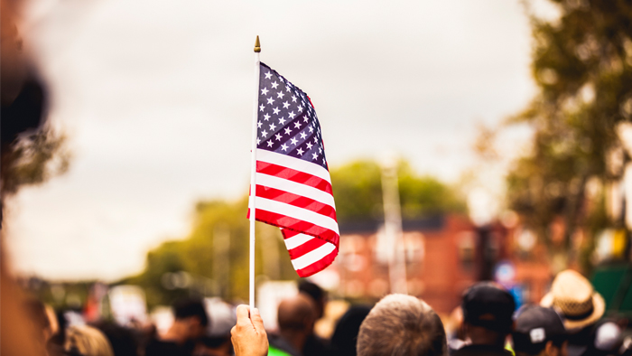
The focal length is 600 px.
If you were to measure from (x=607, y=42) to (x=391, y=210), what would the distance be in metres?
39.5

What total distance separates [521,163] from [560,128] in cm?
206

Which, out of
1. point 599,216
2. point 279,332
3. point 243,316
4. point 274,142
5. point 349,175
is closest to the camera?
point 243,316

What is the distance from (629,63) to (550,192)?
775 centimetres

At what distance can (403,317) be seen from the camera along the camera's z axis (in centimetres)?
247

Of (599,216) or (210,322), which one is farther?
(599,216)

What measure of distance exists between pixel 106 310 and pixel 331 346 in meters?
23.1

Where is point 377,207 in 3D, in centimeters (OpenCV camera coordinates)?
(782, 371, 7650)

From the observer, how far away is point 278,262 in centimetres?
6944

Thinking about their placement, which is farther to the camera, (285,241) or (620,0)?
(620,0)

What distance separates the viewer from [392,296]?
2.70 meters

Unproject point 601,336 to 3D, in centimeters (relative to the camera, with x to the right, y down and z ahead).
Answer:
(232, 129, 491)

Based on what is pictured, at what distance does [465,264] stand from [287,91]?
5228cm

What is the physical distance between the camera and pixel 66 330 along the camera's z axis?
161 inches

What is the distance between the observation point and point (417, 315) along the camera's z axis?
2.47 meters

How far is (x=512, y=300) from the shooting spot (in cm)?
358

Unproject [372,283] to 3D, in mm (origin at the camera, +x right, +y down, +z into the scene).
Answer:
(5252, 9791, 56281)

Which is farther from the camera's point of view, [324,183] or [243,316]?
[324,183]

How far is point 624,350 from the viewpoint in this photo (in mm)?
4719

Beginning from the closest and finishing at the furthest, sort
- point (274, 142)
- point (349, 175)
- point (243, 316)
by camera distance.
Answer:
point (243, 316) → point (274, 142) → point (349, 175)

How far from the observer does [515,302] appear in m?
3.62

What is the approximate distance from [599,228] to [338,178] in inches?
2409

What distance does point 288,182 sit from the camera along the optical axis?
3271 millimetres
